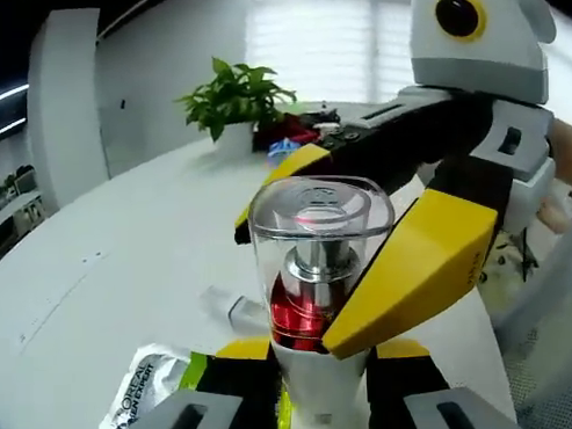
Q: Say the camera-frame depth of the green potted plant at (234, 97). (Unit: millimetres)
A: around 695 mm
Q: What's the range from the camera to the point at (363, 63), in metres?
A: around 1.729 m
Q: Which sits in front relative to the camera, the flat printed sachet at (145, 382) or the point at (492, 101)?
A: the point at (492, 101)
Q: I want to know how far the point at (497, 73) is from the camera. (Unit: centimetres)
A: around 6.5 cm
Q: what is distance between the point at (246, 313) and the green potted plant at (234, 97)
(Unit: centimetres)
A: around 67.9 cm
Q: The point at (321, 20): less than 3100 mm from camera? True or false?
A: true
